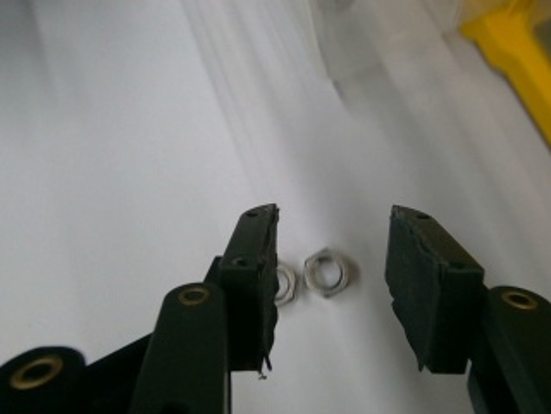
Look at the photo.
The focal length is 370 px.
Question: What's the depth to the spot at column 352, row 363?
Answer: About 0.169 m

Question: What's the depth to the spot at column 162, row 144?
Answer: About 0.215 m

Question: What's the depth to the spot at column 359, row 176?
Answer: About 0.191 m

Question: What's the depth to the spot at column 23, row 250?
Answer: About 0.212 m

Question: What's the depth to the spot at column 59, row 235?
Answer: About 0.211 m

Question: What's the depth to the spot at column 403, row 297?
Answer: About 0.086 m

